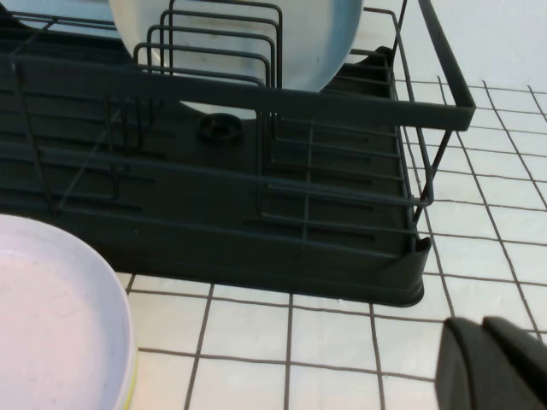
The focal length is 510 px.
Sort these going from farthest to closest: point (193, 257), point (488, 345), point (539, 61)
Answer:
point (539, 61) → point (193, 257) → point (488, 345)

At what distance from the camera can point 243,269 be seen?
34.5 centimetres

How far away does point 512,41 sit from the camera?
23.72 inches

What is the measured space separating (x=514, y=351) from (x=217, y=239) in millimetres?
260

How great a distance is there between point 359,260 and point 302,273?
0.04m

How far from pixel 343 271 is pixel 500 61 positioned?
42.2cm

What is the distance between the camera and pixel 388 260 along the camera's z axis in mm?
338

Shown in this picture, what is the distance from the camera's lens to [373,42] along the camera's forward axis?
1.973ft

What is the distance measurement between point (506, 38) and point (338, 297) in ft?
1.41

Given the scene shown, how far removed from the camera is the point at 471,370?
9.0 centimetres

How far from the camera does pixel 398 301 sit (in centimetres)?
34.6

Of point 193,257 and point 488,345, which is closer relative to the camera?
point 488,345

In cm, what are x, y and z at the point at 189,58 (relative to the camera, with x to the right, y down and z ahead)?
(-6.5, -12.9, 43.7)

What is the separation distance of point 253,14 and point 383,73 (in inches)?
7.84

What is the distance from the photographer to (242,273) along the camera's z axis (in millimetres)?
346

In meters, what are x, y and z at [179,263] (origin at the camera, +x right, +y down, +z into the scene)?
(-0.058, 0.035, 0.346)

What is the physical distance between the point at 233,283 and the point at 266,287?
0.02 meters

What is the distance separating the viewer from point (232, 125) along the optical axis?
461 millimetres

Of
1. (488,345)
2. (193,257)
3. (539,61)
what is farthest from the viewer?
(539,61)

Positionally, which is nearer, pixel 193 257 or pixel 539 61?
pixel 193 257

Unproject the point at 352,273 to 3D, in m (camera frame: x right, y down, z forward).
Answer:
(0.057, 0.042, 0.340)

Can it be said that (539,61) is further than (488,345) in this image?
Yes

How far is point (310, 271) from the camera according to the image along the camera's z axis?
34.2 cm
